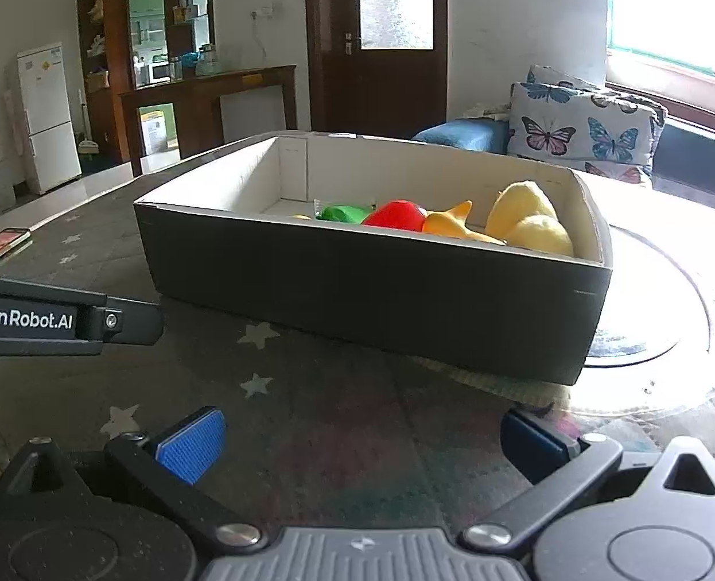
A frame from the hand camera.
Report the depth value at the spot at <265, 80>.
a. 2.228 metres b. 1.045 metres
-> a.
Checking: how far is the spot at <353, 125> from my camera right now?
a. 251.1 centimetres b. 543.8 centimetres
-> a.
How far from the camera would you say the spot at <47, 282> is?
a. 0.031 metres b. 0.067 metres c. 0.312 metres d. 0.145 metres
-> c.
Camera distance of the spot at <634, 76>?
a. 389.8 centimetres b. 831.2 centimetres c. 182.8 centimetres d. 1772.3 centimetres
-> c.
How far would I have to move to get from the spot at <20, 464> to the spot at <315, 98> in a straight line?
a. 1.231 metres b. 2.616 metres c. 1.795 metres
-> b.
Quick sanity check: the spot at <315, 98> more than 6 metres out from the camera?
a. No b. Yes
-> a.
